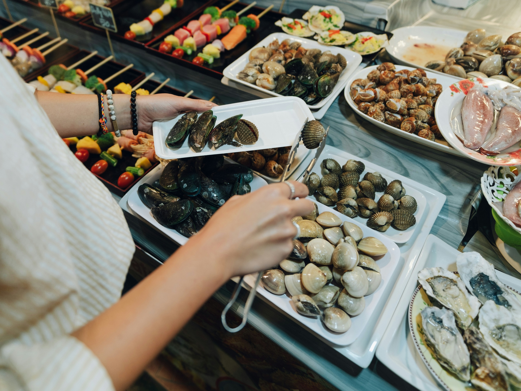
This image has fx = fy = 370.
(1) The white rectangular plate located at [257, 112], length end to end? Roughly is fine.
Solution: 20 cm
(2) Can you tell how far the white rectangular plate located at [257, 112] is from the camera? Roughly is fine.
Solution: 47 cm
